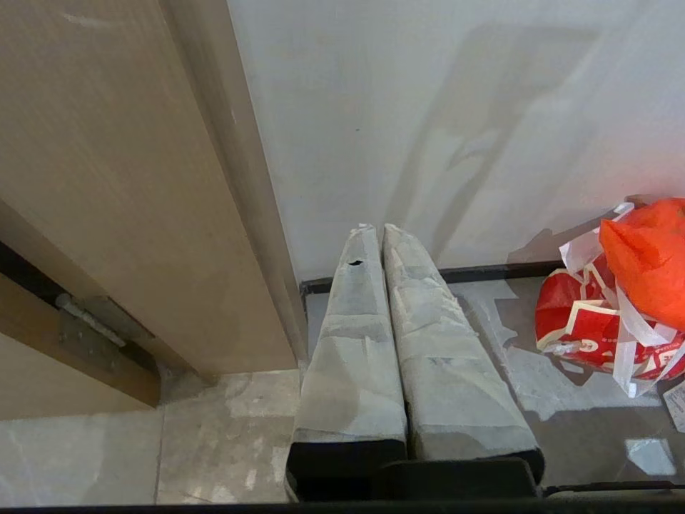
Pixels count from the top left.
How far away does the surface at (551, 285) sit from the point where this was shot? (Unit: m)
Around 0.865 m.

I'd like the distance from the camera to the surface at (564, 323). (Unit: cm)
Around 78.2 cm.

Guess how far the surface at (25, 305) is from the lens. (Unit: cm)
Around 47.2 cm.

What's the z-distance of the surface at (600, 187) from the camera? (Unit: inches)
Around 27.0 in.

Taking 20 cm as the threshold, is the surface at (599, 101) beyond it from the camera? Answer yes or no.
Yes.

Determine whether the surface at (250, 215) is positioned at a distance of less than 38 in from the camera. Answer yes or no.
Yes.

